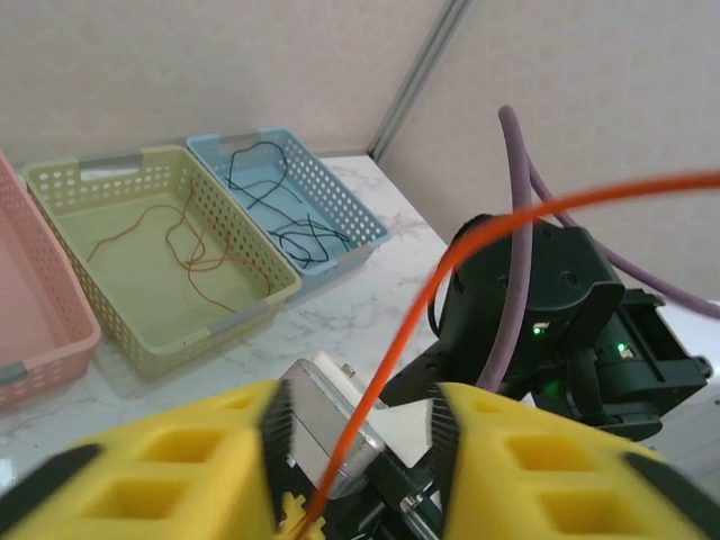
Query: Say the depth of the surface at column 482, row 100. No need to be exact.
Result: Approximately 0.88 meters
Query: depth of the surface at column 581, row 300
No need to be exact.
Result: Approximately 0.18 meters
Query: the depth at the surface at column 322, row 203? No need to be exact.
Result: Approximately 0.79 meters
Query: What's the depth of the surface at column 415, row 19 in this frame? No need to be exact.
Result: Approximately 0.84 meters
